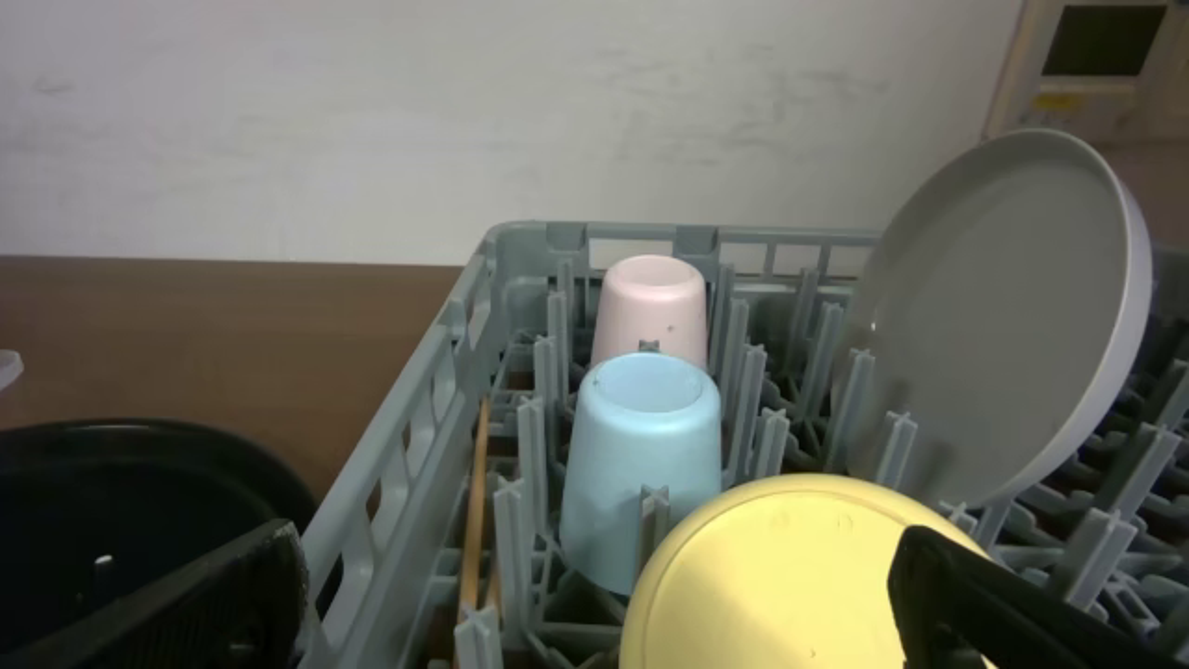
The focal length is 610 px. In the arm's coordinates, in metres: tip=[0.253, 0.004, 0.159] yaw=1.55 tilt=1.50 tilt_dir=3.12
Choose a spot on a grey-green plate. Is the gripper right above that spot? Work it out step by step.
Grey-green plate: pixel (1004, 307)
Going straight down, the gripper lands: below the image
Offset right in the image ≈ 0.192 m
Offset up in the image ≈ 0.184 m
Image right, in the arm's axes = (cos(yaw), sin(yaw)) = (cos(1.55), sin(1.55)) = (0.021, 1.000)
Image up, in the arm's axes = (-sin(yaw), cos(yaw)) = (-1.000, 0.021)
Move = offset right * image right + offset up * image up = 0.192 * (0.021, 1.000) + 0.184 * (-1.000, 0.021) = (-0.180, 0.196) m
New position = tip + move = (0.253, 0.004) + (-0.180, 0.196) = (0.073, 0.200) m
Length of the move = sqrt((-0.180)^2 + 0.196^2) = 0.266 m
Lined up (within 0.02 m)? 0.266 >= 0.02, so no
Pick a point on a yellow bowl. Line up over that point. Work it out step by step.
Yellow bowl: pixel (799, 577)
Going straight down, the gripper lands: below the image
Offset right in the image ≈ 0.065 m
Offset up in the image ≈ 0.058 m
Image right, in the arm's axes = (cos(yaw), sin(yaw)) = (cos(1.55), sin(1.55)) = (0.021, 1.000)
Image up, in the arm's axes = (-sin(yaw), cos(yaw)) = (-1.000, 0.021)
Move = offset right * image right + offset up * image up = 0.065 * (0.021, 1.000) + 0.058 * (-1.000, 0.021) = (-0.057, 0.066) m
New position = tip + move = (0.253, 0.004) + (-0.057, 0.066) = (0.196, 0.070) m
Length of the move = sqrt((-0.057)^2 + 0.066^2) = 0.087 m
Already lined up (within 0.02 m)? 0.087 >= 0.02, so no
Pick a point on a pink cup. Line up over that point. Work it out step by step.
Pink cup: pixel (651, 307)
Going straight down, the gripper lands: below the image
Offset right in the image ≈ 0.033 m
Offset up in the image ≈ 0.231 m
Image right, in the arm's axes = (cos(yaw), sin(yaw)) = (cos(1.55), sin(1.55)) = (0.021, 1.000)
Image up, in the arm's axes = (-sin(yaw), cos(yaw)) = (-1.000, 0.021)
Move = offset right * image right + offset up * image up = 0.033 * (0.021, 1.000) + 0.231 * (-1.000, 0.021) = (-0.230, 0.038) m
New position = tip + move = (0.253, 0.004) + (-0.230, 0.038) = (0.023, 0.042) m
Length of the move = sqrt((-0.230)^2 + 0.038^2) = 0.233 m
Already lined up (within 0.02 m)? 0.233 >= 0.02, so no
